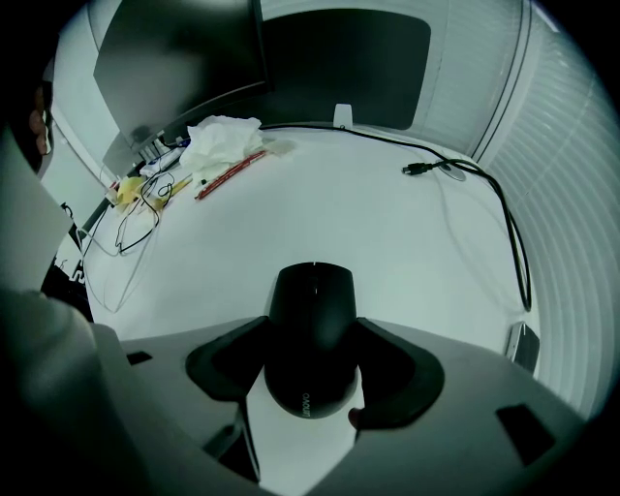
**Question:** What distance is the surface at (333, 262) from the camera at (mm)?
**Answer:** I'd say 139 mm.

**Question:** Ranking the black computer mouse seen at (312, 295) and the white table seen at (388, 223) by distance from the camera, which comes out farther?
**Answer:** The white table, by depth.

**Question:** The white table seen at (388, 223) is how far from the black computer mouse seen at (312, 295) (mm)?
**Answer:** I'd say 123 mm.

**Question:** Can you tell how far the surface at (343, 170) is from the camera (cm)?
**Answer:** Somewhere near 19.8 cm.

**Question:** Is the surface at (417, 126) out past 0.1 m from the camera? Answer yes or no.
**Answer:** yes

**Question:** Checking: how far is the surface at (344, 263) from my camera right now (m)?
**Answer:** Looks like 0.137 m.

